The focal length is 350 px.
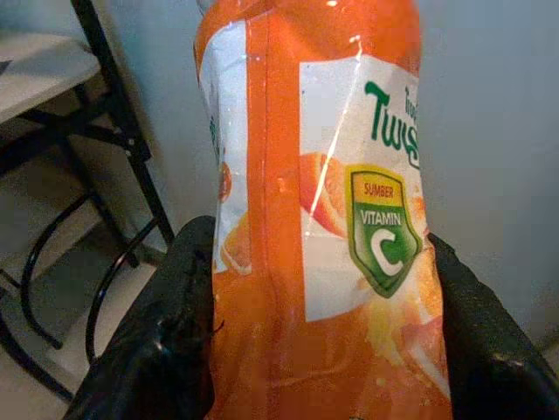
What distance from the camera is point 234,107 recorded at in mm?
67

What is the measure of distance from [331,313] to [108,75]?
1.952 ft

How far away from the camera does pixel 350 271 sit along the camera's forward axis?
0.061 m

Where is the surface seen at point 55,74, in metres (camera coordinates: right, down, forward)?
(-0.302, -0.178, 0.488)

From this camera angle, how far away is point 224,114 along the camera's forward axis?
6.8cm

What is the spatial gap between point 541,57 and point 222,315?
1.372ft

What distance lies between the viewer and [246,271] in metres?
0.063

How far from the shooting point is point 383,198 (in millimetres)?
66

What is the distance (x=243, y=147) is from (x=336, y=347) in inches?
1.51

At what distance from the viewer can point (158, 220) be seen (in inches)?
29.87

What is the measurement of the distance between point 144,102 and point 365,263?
2.226 feet

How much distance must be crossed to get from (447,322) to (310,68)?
0.054m

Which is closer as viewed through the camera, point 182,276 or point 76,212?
point 182,276

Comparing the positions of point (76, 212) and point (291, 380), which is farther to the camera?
point (76, 212)

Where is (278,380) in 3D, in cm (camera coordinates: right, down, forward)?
(0.0, 2.9, 6.0)

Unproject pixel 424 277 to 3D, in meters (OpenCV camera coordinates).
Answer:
(0.027, 0.013, 0.066)

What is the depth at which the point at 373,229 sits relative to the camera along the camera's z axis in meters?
0.064

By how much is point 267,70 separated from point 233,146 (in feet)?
0.050

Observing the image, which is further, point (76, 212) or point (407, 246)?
point (76, 212)

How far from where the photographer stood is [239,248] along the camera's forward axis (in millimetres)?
64

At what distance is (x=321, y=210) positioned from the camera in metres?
0.061
